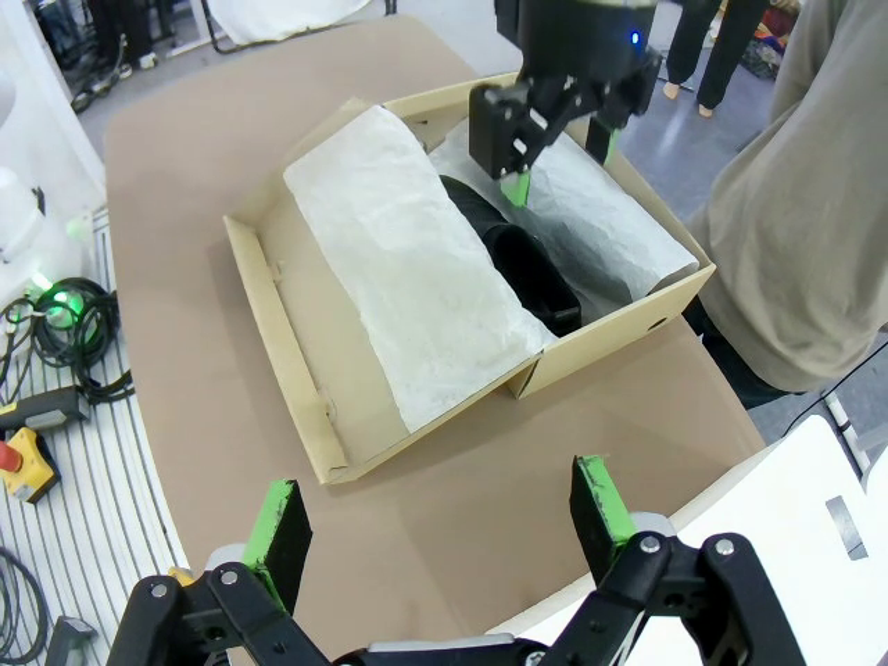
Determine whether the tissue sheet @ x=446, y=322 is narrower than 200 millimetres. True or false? true
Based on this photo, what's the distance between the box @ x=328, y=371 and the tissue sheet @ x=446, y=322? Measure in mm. My estimate is 144 millimetres.
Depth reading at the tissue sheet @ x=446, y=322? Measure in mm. Its depth is about 428 millimetres.
